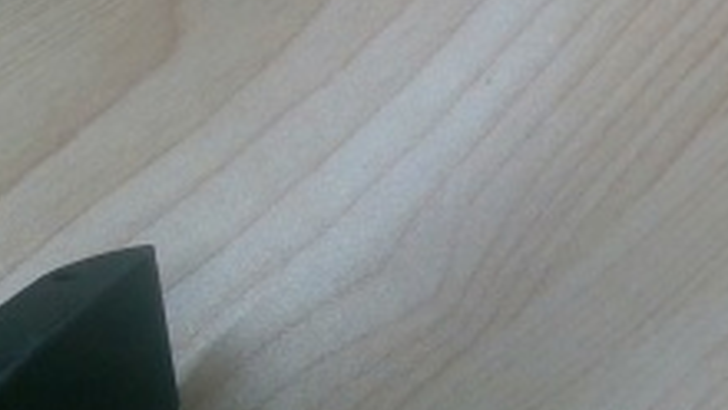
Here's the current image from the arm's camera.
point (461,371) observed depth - 9 cm
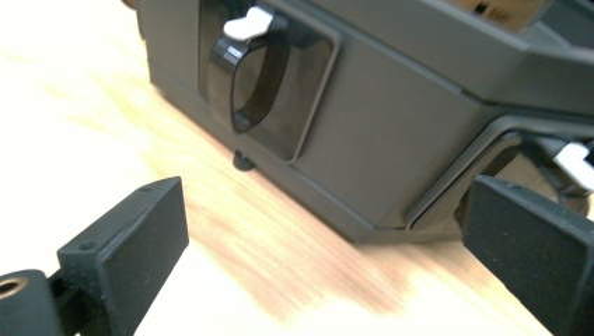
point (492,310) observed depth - 19 cm
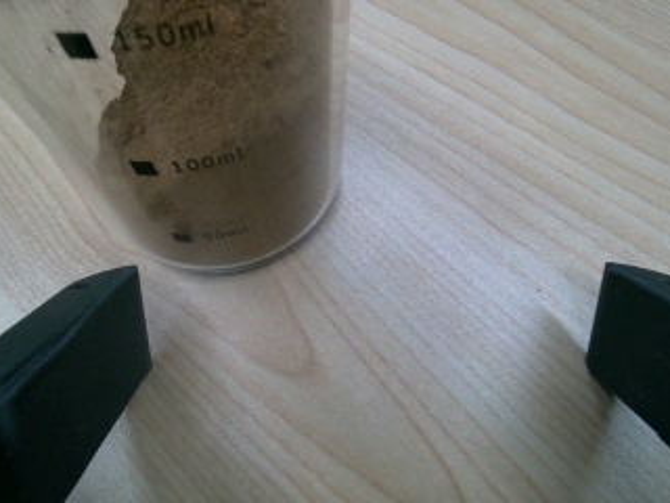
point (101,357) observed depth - 7 cm
